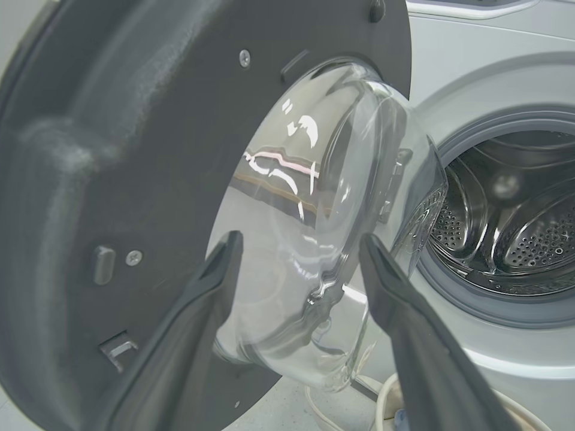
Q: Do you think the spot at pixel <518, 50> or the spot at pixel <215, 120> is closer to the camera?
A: The spot at pixel <215, 120>
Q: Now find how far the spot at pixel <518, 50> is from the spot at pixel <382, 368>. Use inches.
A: 22.8 inches
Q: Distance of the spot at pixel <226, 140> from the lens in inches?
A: 4.9 inches
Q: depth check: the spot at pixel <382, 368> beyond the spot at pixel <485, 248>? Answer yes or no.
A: No
